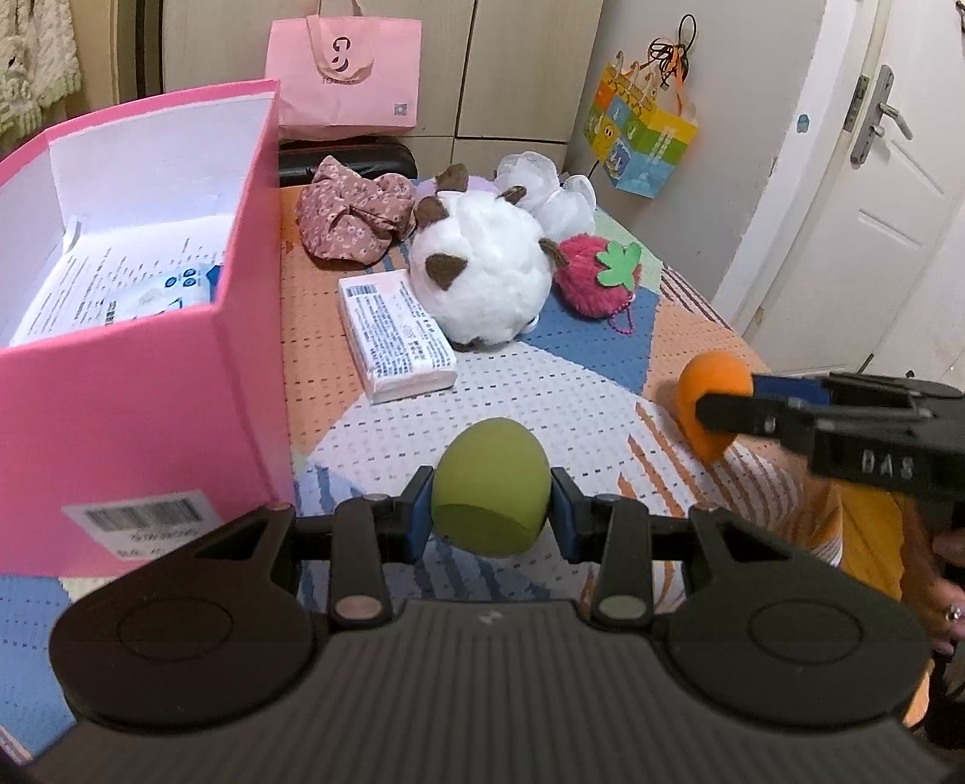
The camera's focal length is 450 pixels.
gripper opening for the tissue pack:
42 millimeters
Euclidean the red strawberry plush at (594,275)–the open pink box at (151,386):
234 millimeters
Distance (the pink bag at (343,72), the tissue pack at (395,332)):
788 millimeters
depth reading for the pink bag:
700 millimeters
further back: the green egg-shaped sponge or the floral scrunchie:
The floral scrunchie
